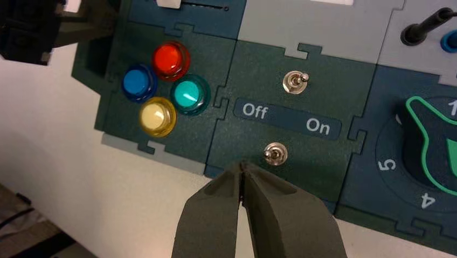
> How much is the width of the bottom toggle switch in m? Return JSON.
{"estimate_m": 0.018}
